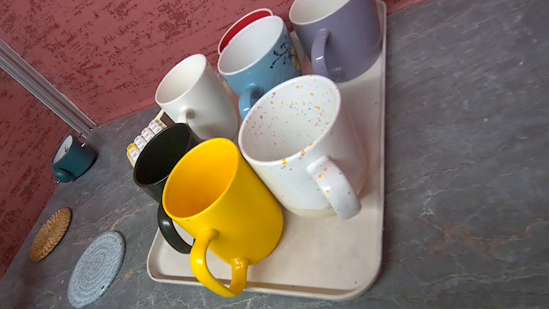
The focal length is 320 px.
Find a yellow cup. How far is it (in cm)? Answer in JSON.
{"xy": [218, 201], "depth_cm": 24.2}
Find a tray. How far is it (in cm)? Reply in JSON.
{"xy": [324, 261], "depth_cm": 27.5}
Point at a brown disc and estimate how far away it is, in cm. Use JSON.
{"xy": [50, 234], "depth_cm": 60.5}
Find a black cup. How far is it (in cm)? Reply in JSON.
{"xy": [175, 140], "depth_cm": 36.7}
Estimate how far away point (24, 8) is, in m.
0.61
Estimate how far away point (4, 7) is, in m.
0.62
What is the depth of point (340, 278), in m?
0.26
